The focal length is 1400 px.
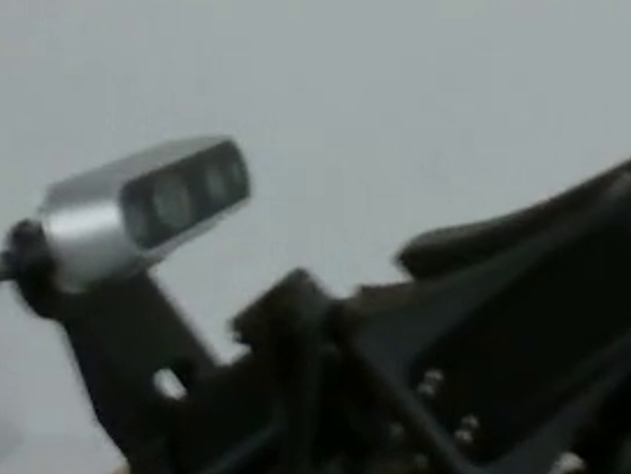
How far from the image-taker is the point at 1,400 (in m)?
1.036

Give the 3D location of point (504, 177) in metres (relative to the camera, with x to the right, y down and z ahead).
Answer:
(0.098, -0.031, 0.740)

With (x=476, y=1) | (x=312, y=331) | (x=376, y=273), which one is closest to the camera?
(x=312, y=331)

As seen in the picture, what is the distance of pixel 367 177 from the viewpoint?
805 mm

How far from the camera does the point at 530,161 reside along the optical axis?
2.377 feet

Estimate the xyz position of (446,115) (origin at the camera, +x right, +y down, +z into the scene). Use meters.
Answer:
(0.068, -0.064, 0.740)

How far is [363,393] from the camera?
10.84 inches

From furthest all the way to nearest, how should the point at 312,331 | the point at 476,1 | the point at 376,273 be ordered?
the point at 376,273, the point at 476,1, the point at 312,331

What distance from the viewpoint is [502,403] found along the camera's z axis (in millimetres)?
270

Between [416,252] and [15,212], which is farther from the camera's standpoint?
[15,212]

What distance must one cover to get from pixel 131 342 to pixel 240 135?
53.5 centimetres

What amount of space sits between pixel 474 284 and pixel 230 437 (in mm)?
60

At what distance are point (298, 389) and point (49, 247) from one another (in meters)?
0.087

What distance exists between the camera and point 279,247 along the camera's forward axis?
34.75 inches

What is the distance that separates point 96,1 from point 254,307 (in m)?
0.592

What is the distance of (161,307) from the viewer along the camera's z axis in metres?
0.331

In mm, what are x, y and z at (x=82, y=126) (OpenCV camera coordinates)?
(-152, -72, 911)

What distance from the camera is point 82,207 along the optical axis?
336mm

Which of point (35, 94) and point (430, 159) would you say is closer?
point (430, 159)

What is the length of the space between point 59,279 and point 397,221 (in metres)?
0.486

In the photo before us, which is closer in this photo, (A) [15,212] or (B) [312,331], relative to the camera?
(B) [312,331]

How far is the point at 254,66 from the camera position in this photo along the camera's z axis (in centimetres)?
80.3

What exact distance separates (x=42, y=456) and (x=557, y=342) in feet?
2.577
